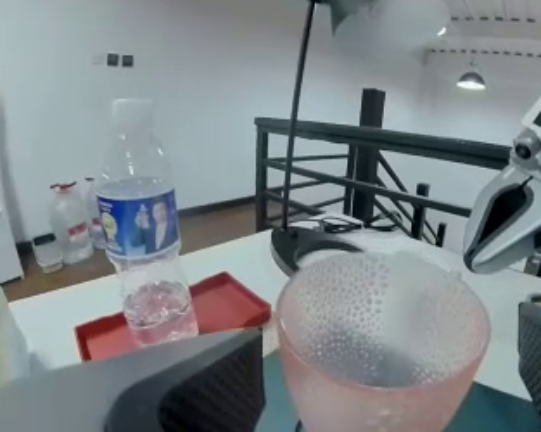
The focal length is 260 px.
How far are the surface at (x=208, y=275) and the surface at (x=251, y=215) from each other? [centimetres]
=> 244.8 cm.
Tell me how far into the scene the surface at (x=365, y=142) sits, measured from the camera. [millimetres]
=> 918 mm.
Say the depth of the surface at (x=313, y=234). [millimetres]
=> 503 mm.
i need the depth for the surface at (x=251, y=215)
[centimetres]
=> 286.1 cm.
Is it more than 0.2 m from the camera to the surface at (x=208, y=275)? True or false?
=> True.
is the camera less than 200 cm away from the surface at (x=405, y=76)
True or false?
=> False.
